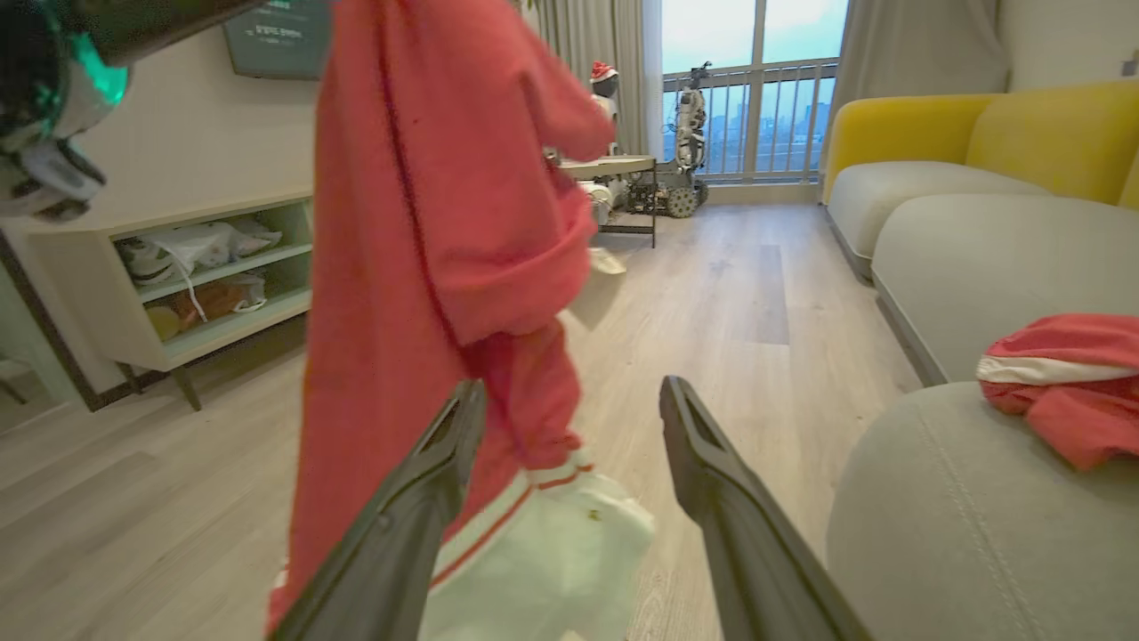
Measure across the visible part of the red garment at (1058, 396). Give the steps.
Physical size ≈ 10.1 cm
Opposite edges: (1058, 315), (1058, 451)
Size in the image = 451 - 315 = 136 px
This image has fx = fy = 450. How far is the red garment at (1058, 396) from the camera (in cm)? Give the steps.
Depth = focal length × physical size / size in the image = 450 × 10.1 / 136 = 33.4 cm
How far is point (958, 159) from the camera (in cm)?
217.4
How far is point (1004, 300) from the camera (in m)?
0.724
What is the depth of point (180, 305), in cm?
128.0
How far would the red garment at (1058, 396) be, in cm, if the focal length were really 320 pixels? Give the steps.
Depth = focal length × physical size / size in the image = 320 × 10.1 / 136 = 23.8 cm
